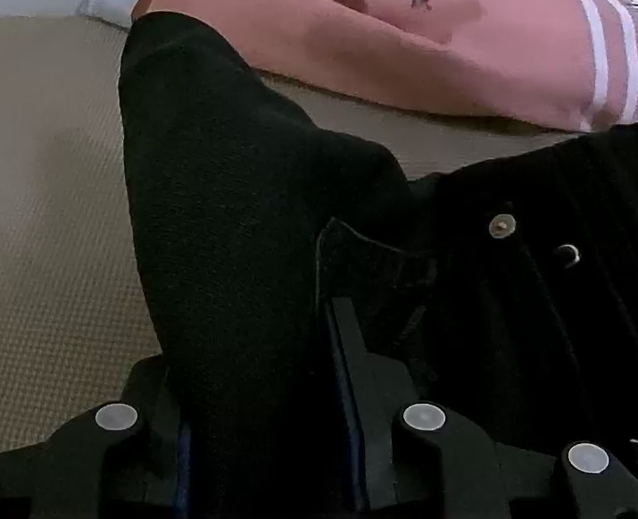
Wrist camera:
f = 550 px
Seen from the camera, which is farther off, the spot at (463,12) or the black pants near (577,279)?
the spot at (463,12)
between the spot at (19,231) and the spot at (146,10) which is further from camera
the spot at (146,10)
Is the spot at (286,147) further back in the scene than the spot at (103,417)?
yes
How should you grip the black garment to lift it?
Pinch a fold of fabric firmly
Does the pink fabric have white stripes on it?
Yes, near one end
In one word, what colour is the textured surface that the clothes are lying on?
Beige
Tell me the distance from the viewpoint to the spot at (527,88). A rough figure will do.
273 millimeters
